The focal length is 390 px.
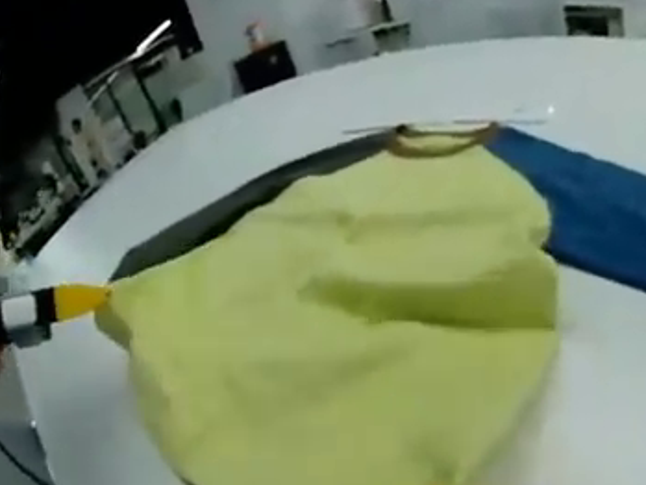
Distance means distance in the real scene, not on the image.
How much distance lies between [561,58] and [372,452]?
73.4 centimetres

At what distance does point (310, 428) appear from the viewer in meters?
0.17

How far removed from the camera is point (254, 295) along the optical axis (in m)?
0.29

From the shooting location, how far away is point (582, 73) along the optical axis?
0.49 metres

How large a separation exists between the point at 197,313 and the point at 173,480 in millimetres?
126

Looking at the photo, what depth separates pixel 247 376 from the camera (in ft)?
0.73

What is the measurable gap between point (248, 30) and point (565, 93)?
110.36 inches

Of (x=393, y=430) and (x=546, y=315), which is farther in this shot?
(x=546, y=315)

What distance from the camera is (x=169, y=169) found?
3.110ft

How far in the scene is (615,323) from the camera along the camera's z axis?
0.536 feet

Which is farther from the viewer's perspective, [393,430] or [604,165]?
[604,165]

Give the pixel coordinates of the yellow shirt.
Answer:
[343, 343]

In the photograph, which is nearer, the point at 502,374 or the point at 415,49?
the point at 502,374

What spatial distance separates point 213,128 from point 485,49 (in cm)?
77.8

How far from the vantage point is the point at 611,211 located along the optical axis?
22.3 cm

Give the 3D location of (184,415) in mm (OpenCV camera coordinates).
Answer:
(-96, 102, 225)

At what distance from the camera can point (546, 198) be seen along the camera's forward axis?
26.0 centimetres

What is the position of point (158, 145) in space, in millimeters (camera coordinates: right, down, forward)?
(-722, -423, 1546)
